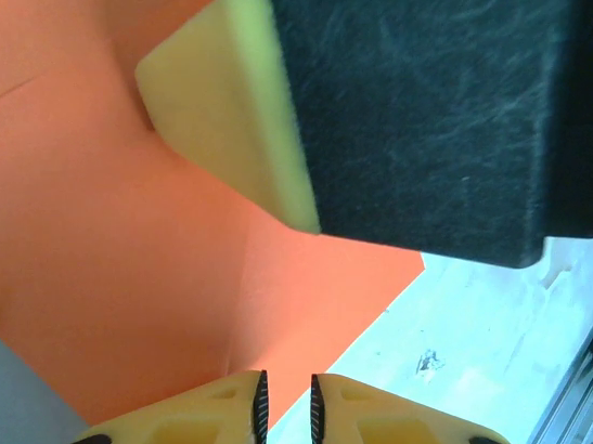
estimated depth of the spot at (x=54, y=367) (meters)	0.077
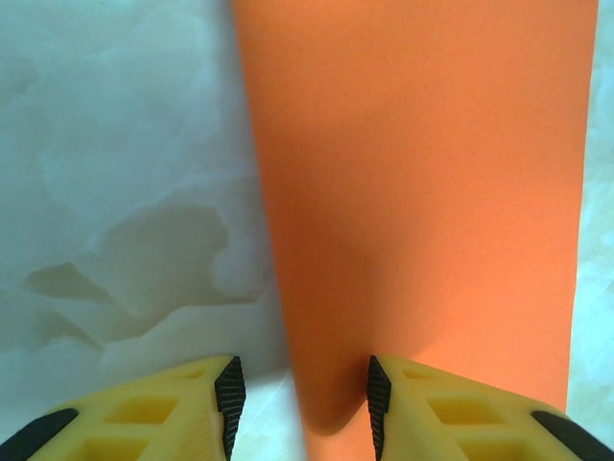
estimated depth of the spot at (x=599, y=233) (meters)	0.117
